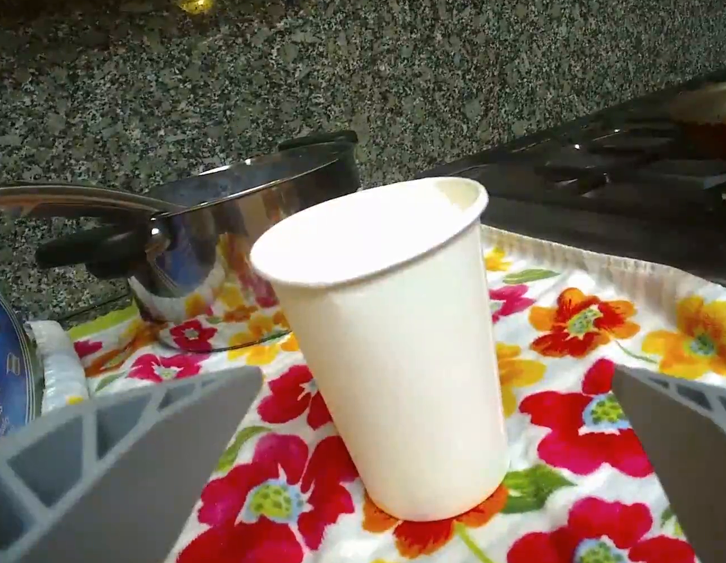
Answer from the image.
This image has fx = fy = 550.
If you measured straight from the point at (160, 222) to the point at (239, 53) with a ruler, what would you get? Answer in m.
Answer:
~0.323m
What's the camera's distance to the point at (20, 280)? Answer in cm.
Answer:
~55.1cm
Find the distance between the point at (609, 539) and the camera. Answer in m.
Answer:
~0.164m
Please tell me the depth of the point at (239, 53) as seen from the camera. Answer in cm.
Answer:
~58.5cm
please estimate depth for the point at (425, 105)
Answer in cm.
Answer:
~68.9cm
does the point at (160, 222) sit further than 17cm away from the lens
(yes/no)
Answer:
Yes
